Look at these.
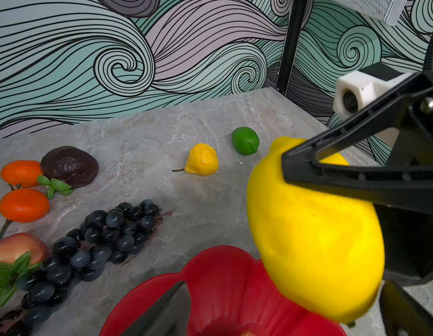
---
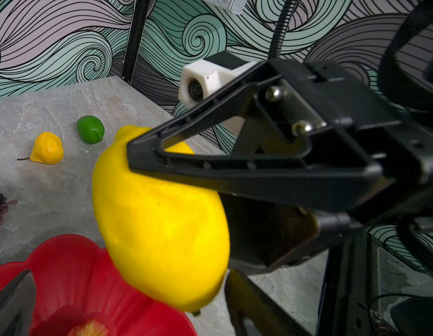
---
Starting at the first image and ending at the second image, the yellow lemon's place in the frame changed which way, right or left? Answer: Left.
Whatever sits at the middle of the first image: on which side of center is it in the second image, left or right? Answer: Left.
